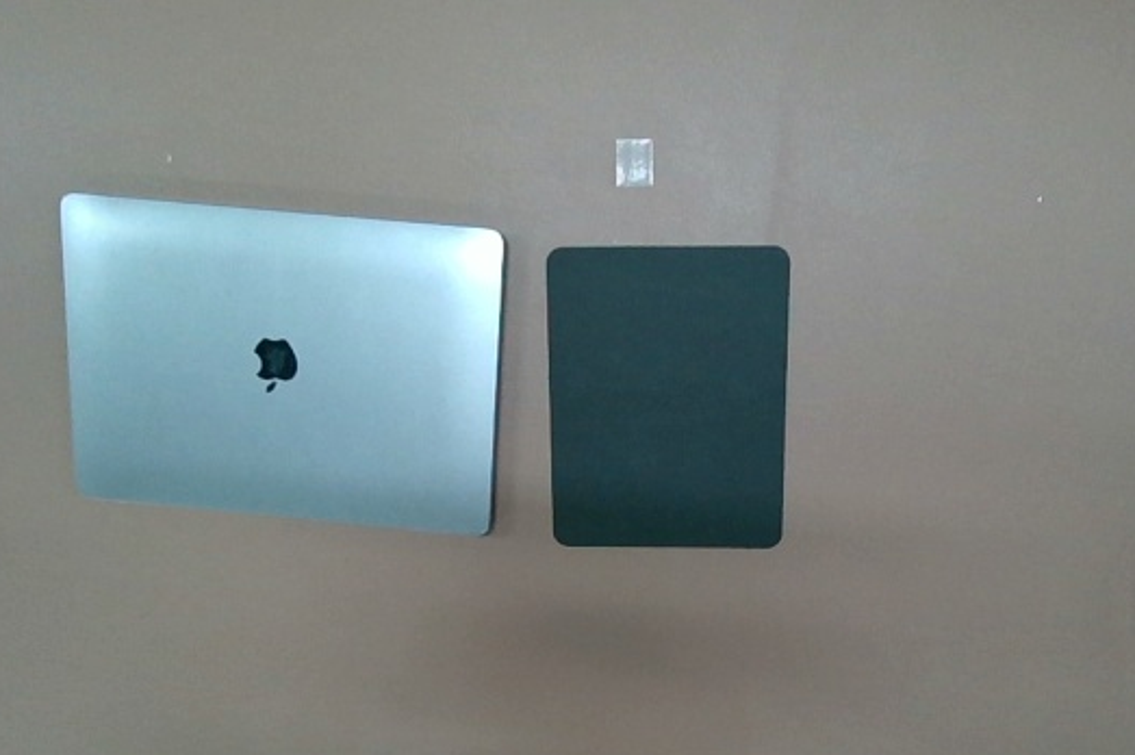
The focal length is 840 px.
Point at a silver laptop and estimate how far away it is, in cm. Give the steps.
Location: (276, 363)
Endpoints: (71, 346), (494, 383)
Apparent size = √((494 - 71)² + (383 - 346)²) = 425 px
Actual size ≈ 30.1 cm
Distance = focal length · actual size / apparent size = 840 · 30.1 / 425 = 59.5 cm
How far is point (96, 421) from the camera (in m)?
0.596
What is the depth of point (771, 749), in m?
0.633
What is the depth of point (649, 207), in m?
0.555
